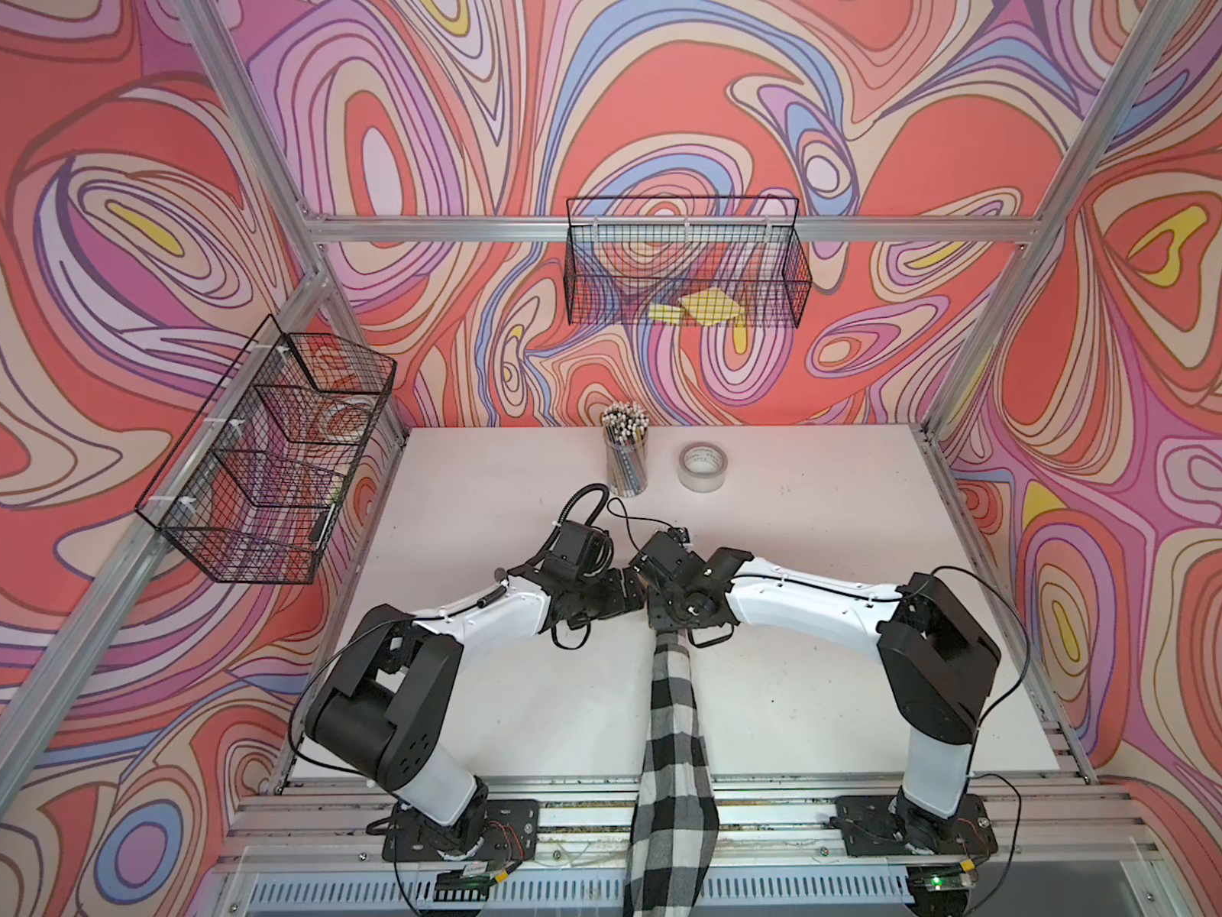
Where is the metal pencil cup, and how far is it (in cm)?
(625, 423), 98.5 cm
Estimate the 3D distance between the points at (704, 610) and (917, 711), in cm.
23.0
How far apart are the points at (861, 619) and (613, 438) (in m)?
0.59
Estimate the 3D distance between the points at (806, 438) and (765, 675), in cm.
56.4
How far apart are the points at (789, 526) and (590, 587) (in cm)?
47.3
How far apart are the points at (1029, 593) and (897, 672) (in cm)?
67.6
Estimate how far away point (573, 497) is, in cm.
75.6
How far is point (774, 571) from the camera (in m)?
0.61
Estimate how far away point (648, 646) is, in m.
0.93
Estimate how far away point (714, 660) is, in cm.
90.5
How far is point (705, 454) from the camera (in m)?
1.16
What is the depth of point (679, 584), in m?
0.69
